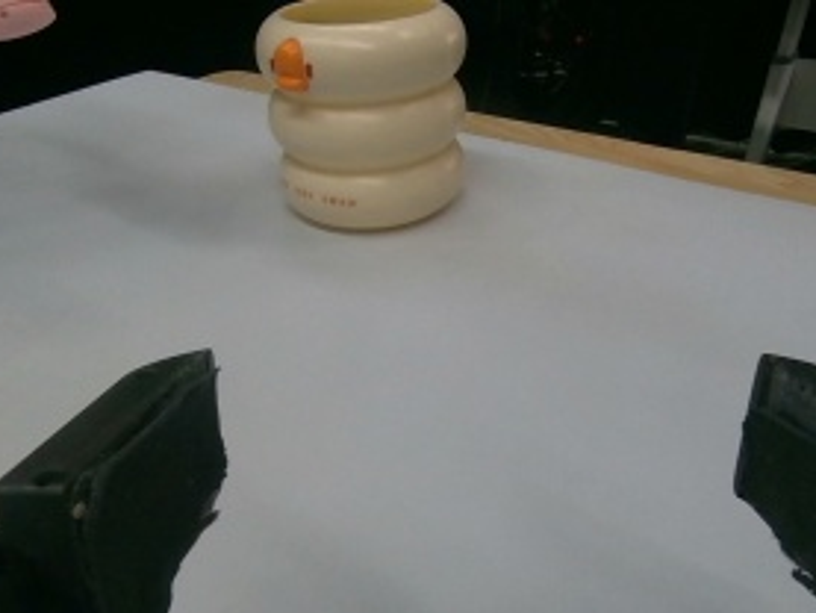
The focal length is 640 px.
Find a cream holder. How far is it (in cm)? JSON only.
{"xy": [360, 57], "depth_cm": 27.9}
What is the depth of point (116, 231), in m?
0.350
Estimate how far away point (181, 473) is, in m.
0.076
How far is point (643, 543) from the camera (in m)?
0.180
